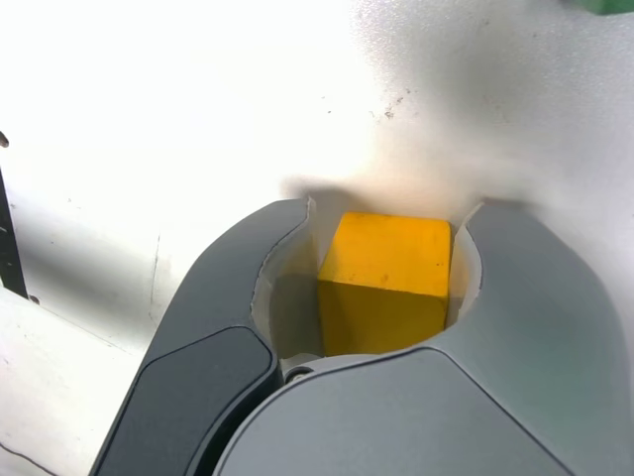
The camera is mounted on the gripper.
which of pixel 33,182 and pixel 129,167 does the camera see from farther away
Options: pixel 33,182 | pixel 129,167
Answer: pixel 33,182
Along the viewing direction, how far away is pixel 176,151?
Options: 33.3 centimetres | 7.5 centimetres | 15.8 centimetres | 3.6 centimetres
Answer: 15.8 centimetres
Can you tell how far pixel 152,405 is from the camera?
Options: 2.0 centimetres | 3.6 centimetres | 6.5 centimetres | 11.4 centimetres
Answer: 6.5 centimetres
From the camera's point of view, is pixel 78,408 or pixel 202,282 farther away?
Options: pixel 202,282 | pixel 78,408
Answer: pixel 78,408
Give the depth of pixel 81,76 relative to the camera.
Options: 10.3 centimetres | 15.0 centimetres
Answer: 15.0 centimetres
